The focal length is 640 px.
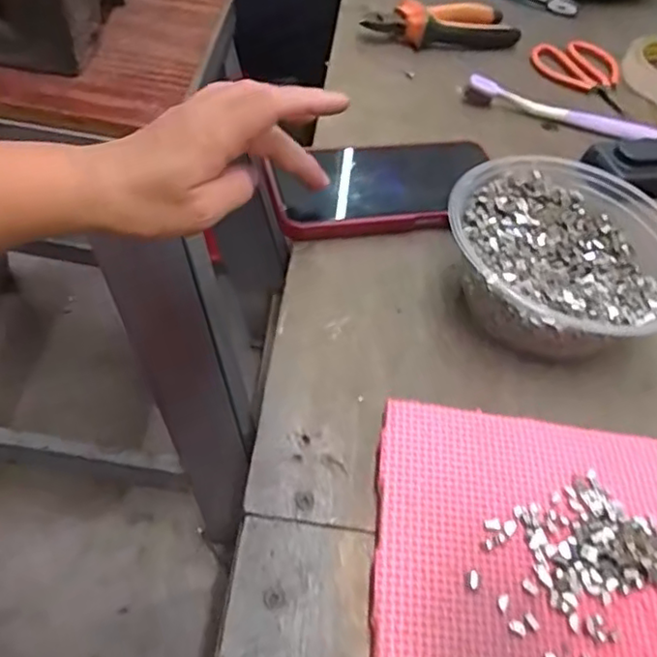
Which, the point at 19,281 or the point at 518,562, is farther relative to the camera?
the point at 19,281

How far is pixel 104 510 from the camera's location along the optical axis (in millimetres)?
1002

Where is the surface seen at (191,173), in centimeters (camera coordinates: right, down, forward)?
(-7.3, -8.2, 33.6)

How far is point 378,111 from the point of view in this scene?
516 mm

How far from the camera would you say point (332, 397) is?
0.341m

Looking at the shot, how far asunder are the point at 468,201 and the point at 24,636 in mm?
867

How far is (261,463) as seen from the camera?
311mm

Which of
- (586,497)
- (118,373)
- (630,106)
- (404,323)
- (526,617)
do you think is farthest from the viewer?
(118,373)

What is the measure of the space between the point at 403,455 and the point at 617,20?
60.1 cm

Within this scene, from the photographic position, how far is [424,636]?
0.845ft

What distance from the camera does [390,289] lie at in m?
0.394

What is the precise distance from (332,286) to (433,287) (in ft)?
0.213

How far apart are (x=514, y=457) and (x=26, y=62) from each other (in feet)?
1.664

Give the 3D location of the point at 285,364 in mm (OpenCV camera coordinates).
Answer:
(-23, 20, 351)

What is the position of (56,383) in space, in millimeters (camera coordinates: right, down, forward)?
(-508, 103, 1192)

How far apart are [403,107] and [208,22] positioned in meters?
0.260

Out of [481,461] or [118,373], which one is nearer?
[481,461]

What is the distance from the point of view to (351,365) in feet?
1.168

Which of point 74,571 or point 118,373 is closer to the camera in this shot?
point 74,571

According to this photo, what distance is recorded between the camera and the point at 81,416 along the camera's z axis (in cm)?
116.2

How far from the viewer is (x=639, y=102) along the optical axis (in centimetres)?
59.2

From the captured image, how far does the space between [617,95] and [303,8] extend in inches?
20.31

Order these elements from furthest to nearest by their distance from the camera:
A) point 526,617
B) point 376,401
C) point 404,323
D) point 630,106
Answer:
point 630,106, point 404,323, point 376,401, point 526,617
